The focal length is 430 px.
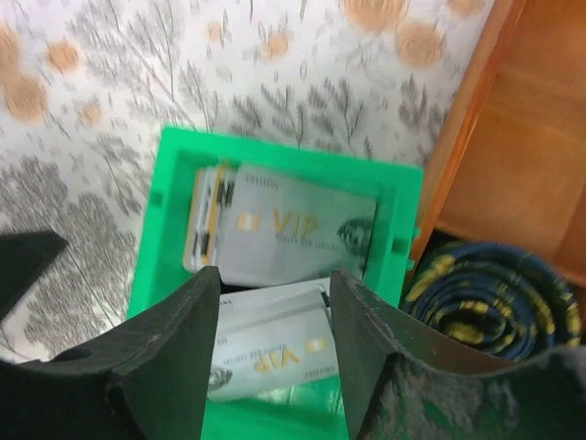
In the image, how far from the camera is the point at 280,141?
0.267m

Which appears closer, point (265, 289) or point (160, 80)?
point (265, 289)

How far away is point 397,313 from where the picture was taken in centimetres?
9.9

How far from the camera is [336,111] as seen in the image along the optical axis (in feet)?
0.868

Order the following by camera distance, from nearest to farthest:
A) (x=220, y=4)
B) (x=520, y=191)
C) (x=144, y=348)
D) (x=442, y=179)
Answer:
(x=144, y=348) → (x=442, y=179) → (x=520, y=191) → (x=220, y=4)

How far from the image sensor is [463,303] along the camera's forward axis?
0.218 meters

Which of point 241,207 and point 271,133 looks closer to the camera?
point 241,207

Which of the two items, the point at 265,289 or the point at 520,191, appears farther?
the point at 520,191

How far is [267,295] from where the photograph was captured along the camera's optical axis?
0.232m

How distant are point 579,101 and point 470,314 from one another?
0.385 feet

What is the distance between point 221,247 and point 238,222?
0.015m

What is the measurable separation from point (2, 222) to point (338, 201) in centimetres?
22.7

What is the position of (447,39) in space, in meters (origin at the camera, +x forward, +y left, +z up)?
(0.261, -0.094, 0.109)

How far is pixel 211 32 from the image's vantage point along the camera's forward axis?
272mm

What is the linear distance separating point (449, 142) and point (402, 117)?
4.7 cm

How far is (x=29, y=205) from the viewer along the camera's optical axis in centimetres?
27.9

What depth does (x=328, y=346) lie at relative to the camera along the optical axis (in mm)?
244

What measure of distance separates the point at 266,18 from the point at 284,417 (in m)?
0.247

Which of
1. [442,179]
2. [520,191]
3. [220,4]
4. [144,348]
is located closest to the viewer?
[144,348]

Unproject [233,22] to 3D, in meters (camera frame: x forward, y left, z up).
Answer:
(0.271, 0.038, 0.127)

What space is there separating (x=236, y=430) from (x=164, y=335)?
0.184 meters

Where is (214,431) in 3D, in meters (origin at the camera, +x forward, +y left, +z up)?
(0.235, 0.044, -0.119)

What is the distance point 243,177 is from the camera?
0.212 meters
